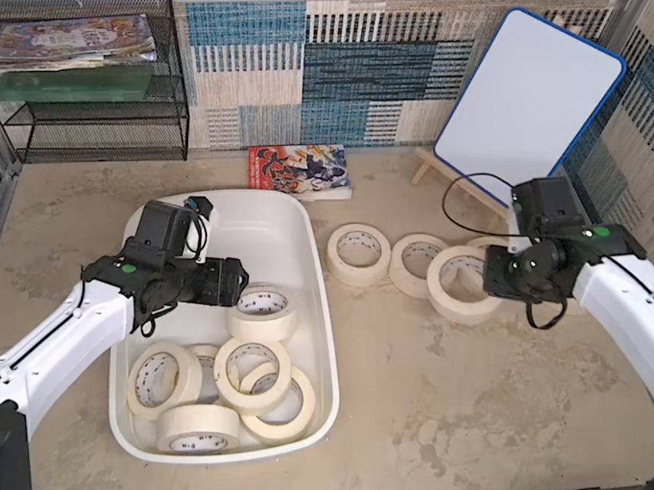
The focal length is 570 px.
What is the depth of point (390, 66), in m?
1.131
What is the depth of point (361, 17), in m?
1.044
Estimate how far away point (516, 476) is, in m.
0.827
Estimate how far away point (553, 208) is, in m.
0.657
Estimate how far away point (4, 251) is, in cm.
109.5
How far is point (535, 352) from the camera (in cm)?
94.0
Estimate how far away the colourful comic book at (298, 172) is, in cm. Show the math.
Endpoints: (247, 172), (350, 172)
Real size ≈ 21.1 cm
Apparent size = 350 - 247 = 103 px
Depth = focal length * real size / apparent size = 570 * 21.1 / 103 = 116.8 cm
